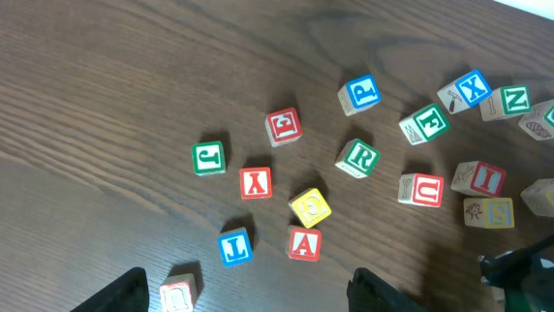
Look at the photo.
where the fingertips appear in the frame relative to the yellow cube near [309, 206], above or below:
below
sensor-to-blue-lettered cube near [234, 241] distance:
30.9 cm
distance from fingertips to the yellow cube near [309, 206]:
22.6 cm
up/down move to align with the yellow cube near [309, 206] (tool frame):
9.4 cm down
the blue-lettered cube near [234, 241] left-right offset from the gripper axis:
1.1 cm left
